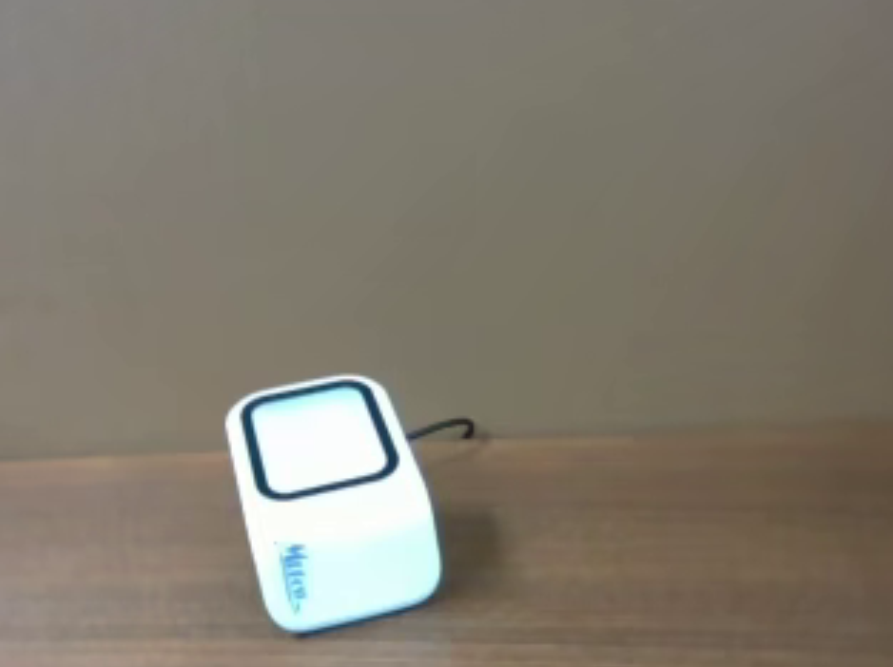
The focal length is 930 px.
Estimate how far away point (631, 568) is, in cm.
47.2
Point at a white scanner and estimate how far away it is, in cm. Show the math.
Pixel: (326, 468)
Edge pixels: (247, 518), (423, 483)
Span in pixels = sqrt((423 - 247)^2 + (518 - 483)^2) = 179 px
Real span ≈ 8.6 cm
Distance = focal length * real span / span in pixels = 930 * 8.6 / 179 = 44.7 cm
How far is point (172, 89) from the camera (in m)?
0.565
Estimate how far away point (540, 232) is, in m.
0.572
